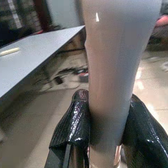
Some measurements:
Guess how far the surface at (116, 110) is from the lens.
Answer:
about 6.4 centimetres
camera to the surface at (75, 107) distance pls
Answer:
about 6.9 centimetres
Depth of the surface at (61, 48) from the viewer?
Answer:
about 85.2 centimetres
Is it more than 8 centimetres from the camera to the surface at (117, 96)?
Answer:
no
